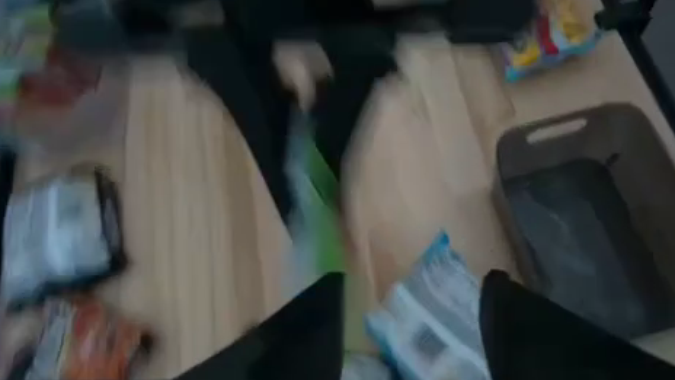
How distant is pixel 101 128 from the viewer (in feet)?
1.859

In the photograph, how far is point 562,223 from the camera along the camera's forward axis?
17.62 inches

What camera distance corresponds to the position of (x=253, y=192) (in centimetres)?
51.8

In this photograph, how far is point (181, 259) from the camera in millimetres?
493

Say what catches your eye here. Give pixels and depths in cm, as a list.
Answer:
- green packet (314, 211): 18.0 cm

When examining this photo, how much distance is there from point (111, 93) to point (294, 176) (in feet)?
1.541

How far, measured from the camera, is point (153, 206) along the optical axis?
0.530 metres

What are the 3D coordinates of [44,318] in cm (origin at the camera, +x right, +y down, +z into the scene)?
(-26.6, 11.7, 44.4)

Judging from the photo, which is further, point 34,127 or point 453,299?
point 34,127

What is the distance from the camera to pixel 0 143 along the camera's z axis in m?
0.573

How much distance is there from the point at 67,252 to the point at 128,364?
5.18 inches

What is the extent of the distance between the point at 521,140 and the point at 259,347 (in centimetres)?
39.7

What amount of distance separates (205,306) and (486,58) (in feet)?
1.362

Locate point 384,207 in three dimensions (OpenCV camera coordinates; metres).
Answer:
(0.049, 0.018, 0.484)

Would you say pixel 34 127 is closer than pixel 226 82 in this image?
No

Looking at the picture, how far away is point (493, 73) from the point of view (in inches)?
21.38

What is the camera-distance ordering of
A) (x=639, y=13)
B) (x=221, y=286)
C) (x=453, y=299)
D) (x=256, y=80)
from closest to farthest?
(x=256, y=80)
(x=453, y=299)
(x=221, y=286)
(x=639, y=13)

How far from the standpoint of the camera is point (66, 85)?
0.505 metres
